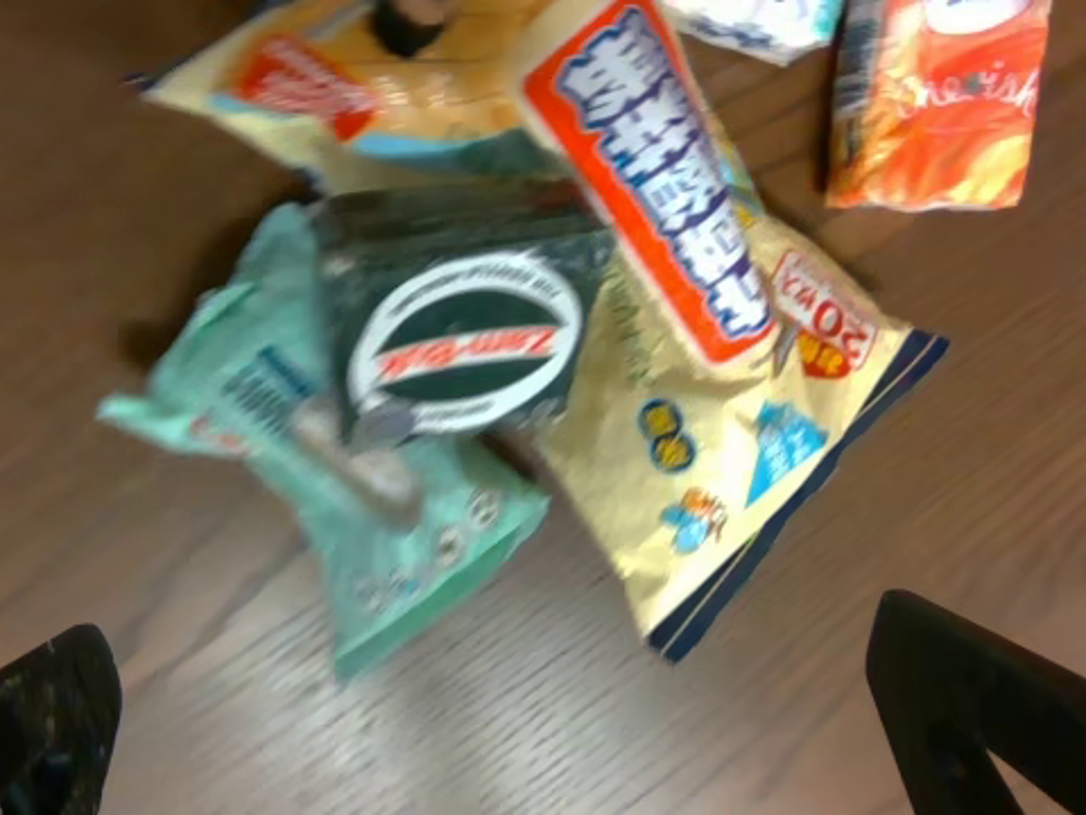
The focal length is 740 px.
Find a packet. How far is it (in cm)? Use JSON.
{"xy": [417, 512], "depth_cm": 21.1}
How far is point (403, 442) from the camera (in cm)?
19.3
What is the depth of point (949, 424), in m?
0.272
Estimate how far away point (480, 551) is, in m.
0.219
